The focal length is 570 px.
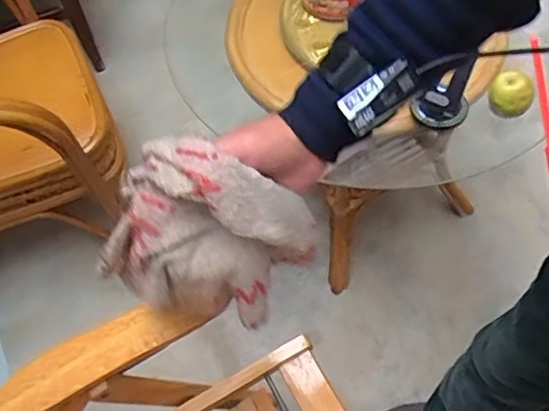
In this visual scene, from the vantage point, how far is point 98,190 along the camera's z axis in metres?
1.285

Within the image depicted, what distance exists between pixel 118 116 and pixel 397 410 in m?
1.095

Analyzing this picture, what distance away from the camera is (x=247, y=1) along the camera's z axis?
112.6 centimetres

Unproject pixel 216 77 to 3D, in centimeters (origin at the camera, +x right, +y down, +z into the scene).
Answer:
(-20.8, -46.0, 206.2)

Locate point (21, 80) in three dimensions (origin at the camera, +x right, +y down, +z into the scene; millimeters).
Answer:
(-628, -309, 1425)

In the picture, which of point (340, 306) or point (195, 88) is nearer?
point (340, 306)

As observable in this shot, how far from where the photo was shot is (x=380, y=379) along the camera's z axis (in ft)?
4.245

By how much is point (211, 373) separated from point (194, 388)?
15.18 inches

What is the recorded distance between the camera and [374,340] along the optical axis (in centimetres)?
133.9

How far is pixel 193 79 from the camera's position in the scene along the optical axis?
79.68 inches

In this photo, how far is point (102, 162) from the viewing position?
1209mm

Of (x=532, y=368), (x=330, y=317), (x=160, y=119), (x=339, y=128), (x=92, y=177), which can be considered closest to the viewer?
(x=339, y=128)

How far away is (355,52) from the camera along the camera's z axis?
0.490 metres

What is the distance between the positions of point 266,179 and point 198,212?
0.229 ft

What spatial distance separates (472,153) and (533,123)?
0.321ft

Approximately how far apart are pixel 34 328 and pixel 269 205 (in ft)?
3.617

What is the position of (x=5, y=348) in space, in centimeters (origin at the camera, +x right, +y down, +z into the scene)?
(-64.0, 33.9, 136.8)

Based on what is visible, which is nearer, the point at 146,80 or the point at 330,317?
the point at 330,317

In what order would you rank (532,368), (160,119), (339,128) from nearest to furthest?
1. (339,128)
2. (532,368)
3. (160,119)

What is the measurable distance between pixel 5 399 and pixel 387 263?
3.081 ft

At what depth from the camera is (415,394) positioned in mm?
1273

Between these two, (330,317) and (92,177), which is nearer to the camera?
(92,177)

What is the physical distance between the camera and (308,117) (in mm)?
512
